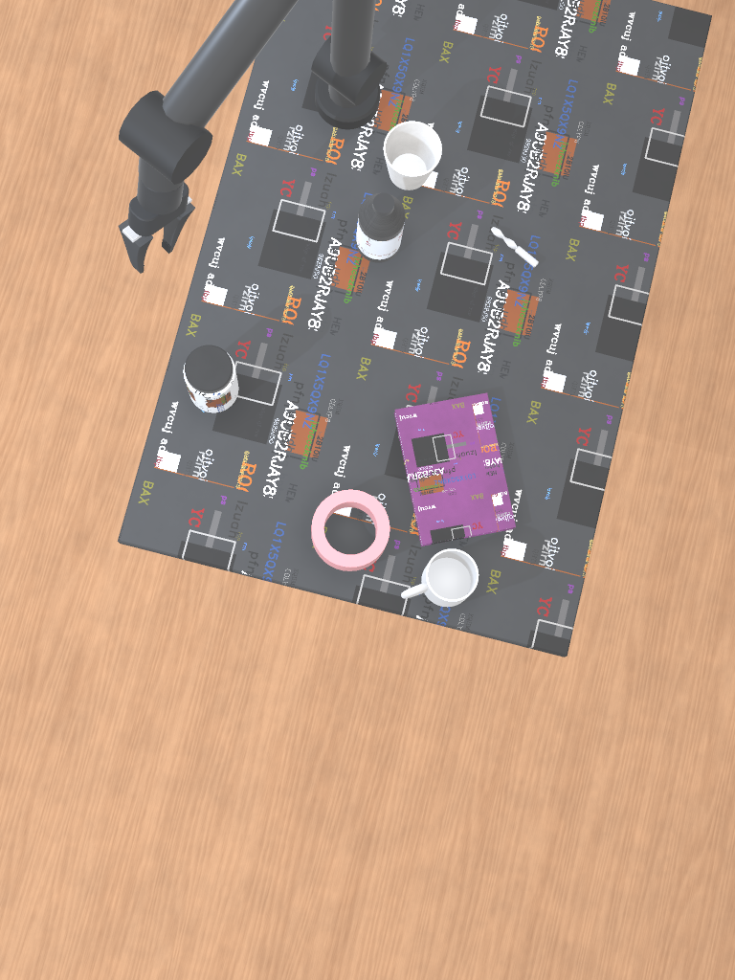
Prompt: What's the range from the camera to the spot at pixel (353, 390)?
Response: 2.20 m

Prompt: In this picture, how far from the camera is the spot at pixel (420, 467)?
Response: 2.16 m

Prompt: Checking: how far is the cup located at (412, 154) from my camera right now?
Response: 2.26 m

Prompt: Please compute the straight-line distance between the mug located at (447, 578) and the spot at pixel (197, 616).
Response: 0.92 m

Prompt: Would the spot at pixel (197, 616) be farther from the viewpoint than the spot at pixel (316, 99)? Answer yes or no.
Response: Yes

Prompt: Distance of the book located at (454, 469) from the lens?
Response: 2.17 m

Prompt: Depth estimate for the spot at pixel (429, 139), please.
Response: 2.20 m

